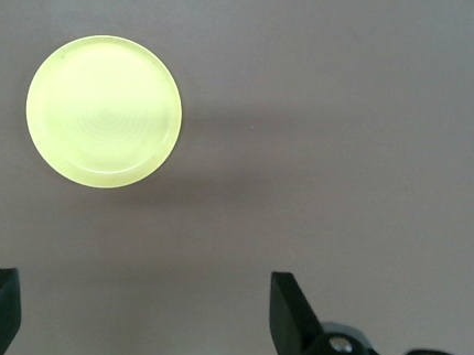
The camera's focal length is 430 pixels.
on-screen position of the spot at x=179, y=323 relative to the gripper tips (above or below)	below
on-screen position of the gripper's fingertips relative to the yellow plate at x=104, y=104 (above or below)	below
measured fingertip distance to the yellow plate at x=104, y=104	38.2cm
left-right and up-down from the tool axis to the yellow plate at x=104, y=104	7.6cm to the left; 4.3cm up
